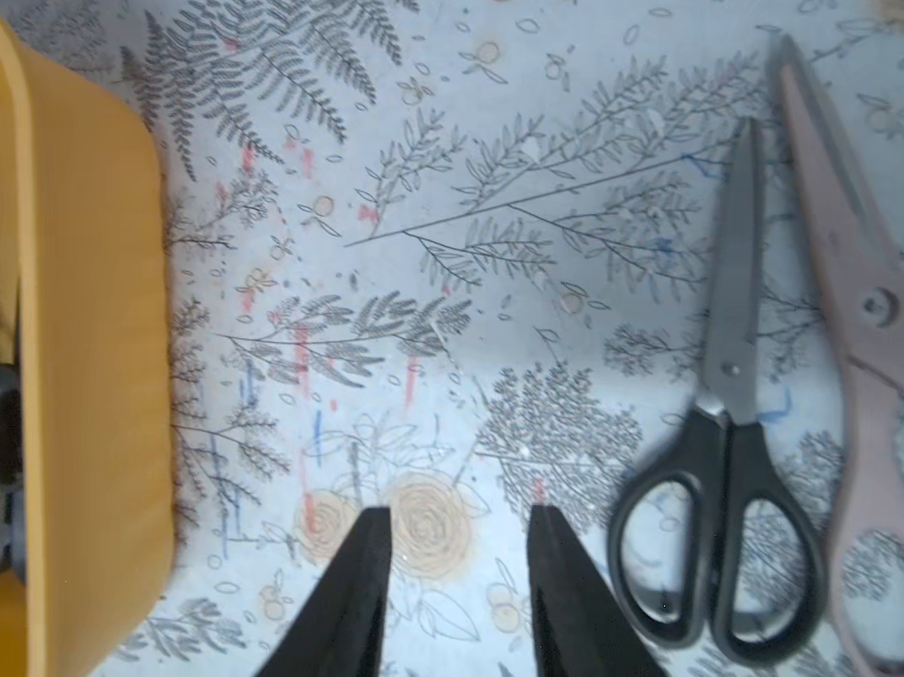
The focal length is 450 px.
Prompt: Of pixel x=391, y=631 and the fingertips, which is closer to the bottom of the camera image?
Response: Pixel x=391, y=631

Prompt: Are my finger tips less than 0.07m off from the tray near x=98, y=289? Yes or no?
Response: No

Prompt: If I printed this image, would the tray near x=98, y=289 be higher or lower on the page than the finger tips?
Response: Higher

